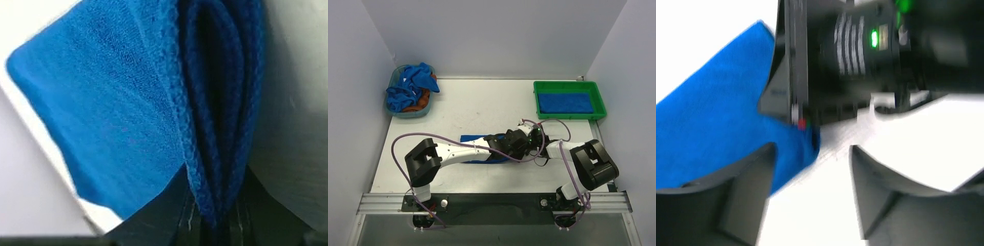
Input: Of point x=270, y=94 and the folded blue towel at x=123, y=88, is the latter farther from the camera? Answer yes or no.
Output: yes
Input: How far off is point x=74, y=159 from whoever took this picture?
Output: 34.6 centimetres
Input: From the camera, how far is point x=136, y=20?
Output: 12.8 centimetres
